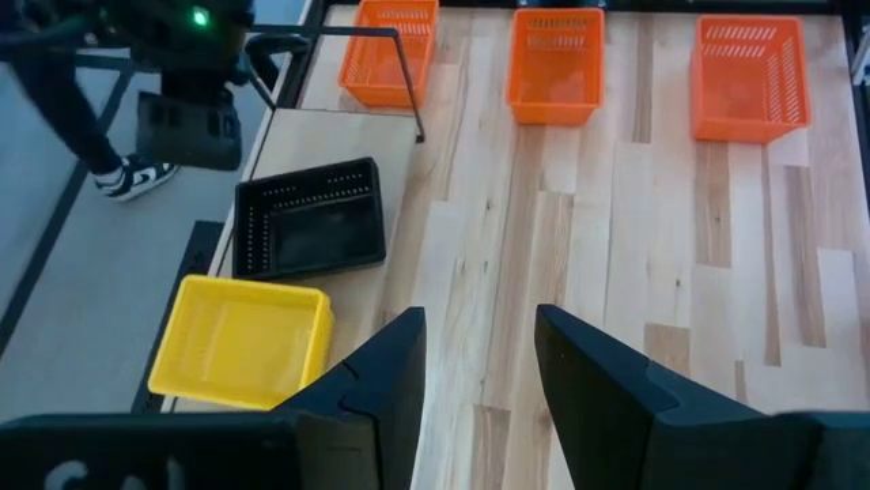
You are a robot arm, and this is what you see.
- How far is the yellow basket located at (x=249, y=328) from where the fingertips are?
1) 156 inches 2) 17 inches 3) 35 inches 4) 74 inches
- 2
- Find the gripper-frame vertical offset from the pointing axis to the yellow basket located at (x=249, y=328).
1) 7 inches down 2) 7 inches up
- 1
